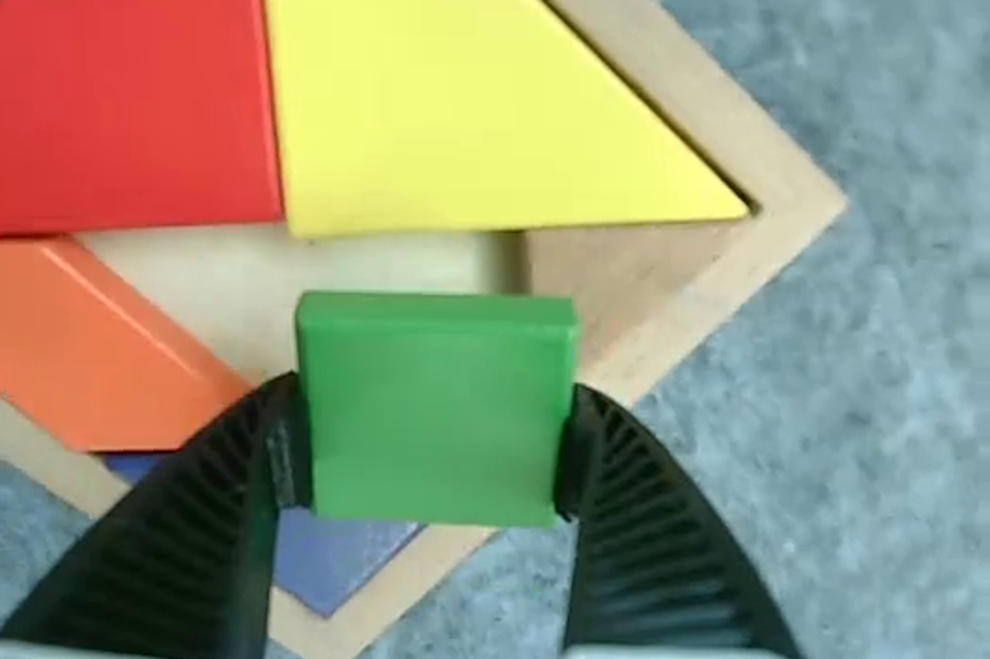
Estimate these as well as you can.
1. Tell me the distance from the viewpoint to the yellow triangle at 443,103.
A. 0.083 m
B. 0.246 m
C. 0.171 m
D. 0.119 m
D
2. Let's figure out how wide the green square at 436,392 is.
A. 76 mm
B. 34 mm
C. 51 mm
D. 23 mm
B
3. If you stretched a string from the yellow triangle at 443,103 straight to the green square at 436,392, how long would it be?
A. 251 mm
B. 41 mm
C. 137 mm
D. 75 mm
B
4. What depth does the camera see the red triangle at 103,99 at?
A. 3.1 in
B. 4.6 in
B
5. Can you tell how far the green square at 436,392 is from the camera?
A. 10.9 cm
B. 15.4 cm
A
